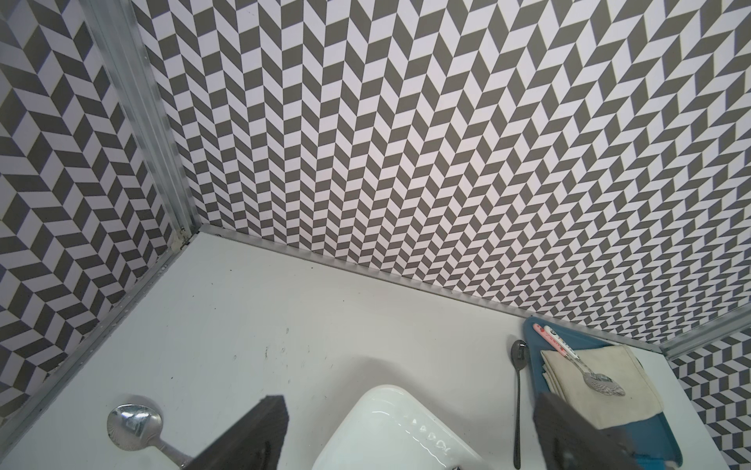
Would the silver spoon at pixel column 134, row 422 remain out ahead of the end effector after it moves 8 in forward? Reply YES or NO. NO.
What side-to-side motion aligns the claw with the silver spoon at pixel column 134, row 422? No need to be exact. Left 12 in.
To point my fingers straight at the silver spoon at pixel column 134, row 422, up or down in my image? Down.
